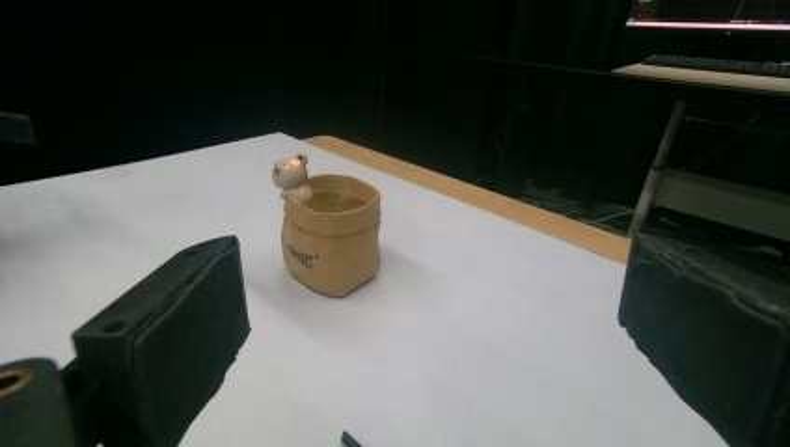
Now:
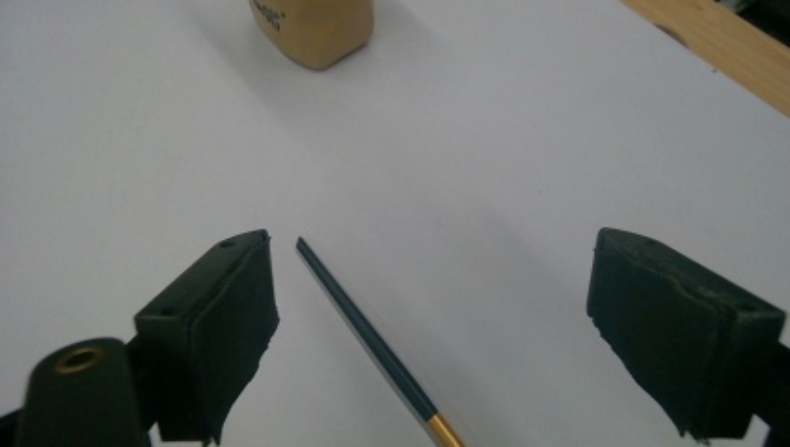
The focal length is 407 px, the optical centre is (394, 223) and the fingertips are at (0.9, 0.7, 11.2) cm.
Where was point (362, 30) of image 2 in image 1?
[372, 266]
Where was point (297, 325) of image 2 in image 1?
out of view
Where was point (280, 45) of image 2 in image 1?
[307, 282]
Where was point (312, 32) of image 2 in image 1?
[337, 268]
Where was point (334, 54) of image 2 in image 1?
[352, 285]
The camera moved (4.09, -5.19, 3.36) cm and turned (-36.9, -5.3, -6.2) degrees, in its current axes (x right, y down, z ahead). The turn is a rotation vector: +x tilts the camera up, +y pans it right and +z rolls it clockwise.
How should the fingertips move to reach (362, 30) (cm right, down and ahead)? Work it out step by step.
Match in image 1: (372, 266)
Lens distortion: small
Without the rotation = (372, 266) rotated by (36.9, 5.3, 6.2) degrees = (422, -21)
Disparity in x = 422 − 362 = 60 px
Pixels from centre = 422 − 394 = 28 px
Depth = (focal length × move right − pixels from centre × move ahead) / disparity = (407 × 4.09 − 28 × 3.36) / 60 = (1664.63 − 94.08) / 60 = 1570.55 / 60 = 26.2 cm
Right of the camera = (x − centre x) × depth / focal length = (362 − 394) × 26.2 / 407 = -2.1 cm
Down from the camera = (y − centre y) × depth / focal length = (30 − 223) × 26.2 / 407 = -12.4 cm
Offset = (right, down, depth) − fingertips = (-2.1, -12.4, 26.2) − (0.9, 0.7, 11.2) = (-3.0, -13.1, 15.0) cm
Between the fingers? no
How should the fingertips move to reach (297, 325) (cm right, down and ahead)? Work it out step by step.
Match in image 1: out of view, so can't triangulate
Estimated depth ≈ 19.9 cm
Right of the camera = (x − centre x) × depth / focal length = (297 − 394) × 19.9 / 407 = -4.7 cm
Down from the camera = (y − centre y) × depth / focal length = (325 − 223) × 19.9 / 407 = 5.0 cm
Offset = (right, down, depth) − fingertips = (-4.7, 5.0, 19.9) − (0.9, 0.7, 11.2) = (-5.6, 4.3, 8.7) cm
Between the fingers? no
